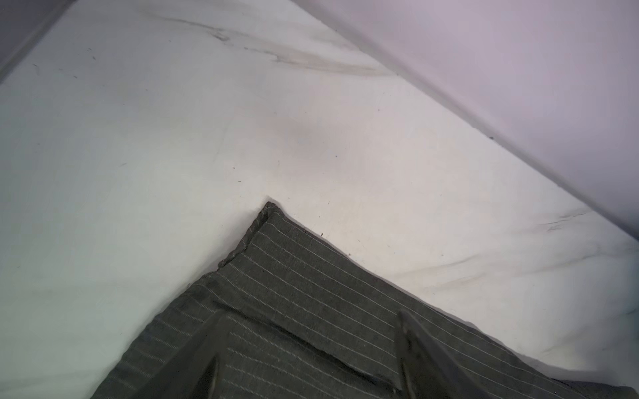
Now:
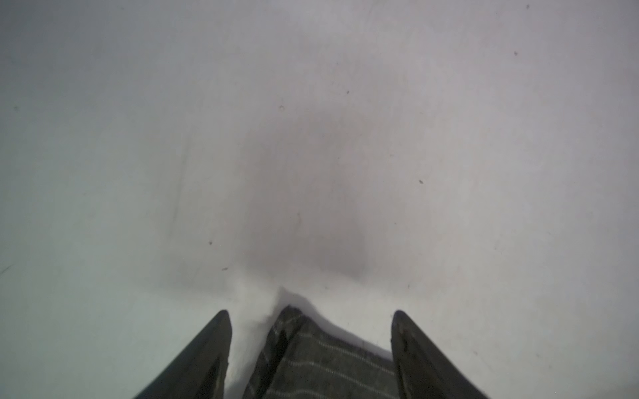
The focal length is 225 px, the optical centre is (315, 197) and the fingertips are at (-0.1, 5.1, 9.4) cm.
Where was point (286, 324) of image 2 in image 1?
[268, 208]
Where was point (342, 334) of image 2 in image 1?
[294, 219]
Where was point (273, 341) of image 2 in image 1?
[260, 217]
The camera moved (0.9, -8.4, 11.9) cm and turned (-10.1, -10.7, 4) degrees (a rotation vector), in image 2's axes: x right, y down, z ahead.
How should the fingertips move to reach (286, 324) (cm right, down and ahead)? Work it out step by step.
Same point in image 1: (268, 208)
Lens distortion: small
Without the rotation = (268, 208) rotated by (10.1, 10.7, -4) degrees = (310, 170)
Parallax in y = 170 - 324 = -154 px
Pixels from centre = 170 - 197 = -27 px
Depth = (focal length · move down - pixels from centre · move ahead) / parallax = (225 · (-8.4) - (-27) · 11.9) / (-154) = (-1890 - (-321.3)) / (-154) = -1568.7 / (-154) = 10.2 cm
Right of the camera ≈ -1.3 cm
Down from the camera ≈ 5.4 cm
Offset = (right, down, depth) - fingertips = (-1.3, 5.4, 10.2) - (-0.1, 5.1, 9.4) = (-1.2, 0.3, 0.8) cm
Would closing now pinch that exact spot? maybe
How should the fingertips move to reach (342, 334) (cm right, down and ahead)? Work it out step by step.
Same point in image 1: (294, 219)
Lens distortion: small
Without the rotation = (294, 219) rotated by (10.1, 10.7, -4) degrees = (336, 179)
Parallax in y = 179 - 334 = -155 px
Pixels from centre = 179 - 197 = -18 px
Depth = (focal length · move down - pixels from centre · move ahead) / parallax = (225 · (-8.4) - (-18) · 11.9) / (-155) = (-1890 - (-214.2)) / (-155) = -1675.8 / (-155) = 10.8 cm
Right of the camera ≈ 1.3 cm
Down from the camera ≈ 6.2 cm
Offset = (right, down, depth) - fingertips = (1.3, 6.2, 10.8) - (-0.1, 5.1, 9.4) = (1.4, 1.1, 1.4) cm
Would closing now pinch that exact spot? maybe
